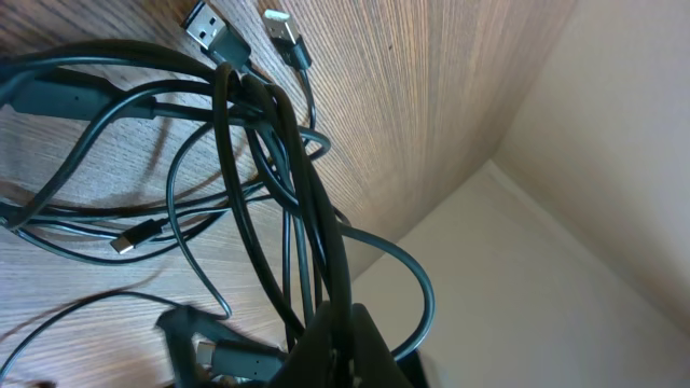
- The point at x=490, y=53 or the point at x=520, y=365, farther from camera?
- The point at x=520, y=365 is deeper.
- Is distance camera to the point at x=123, y=237 smaller than 25 cm? Write 1 for yes and 0 for no.
- 1
- I'm trying to figure out if the point at x=430, y=251 or the point at x=413, y=198 is closer to the camera. Which?
- The closer one is the point at x=413, y=198.
- Of the point at x=374, y=176 and the point at x=383, y=306, which one is farther from the camera?
- The point at x=383, y=306 is the farther one.
- Measure how far the point at x=374, y=176 and the point at x=430, y=251 are from each other. No need to be exact.
- Roughly 59 cm in a straight line.
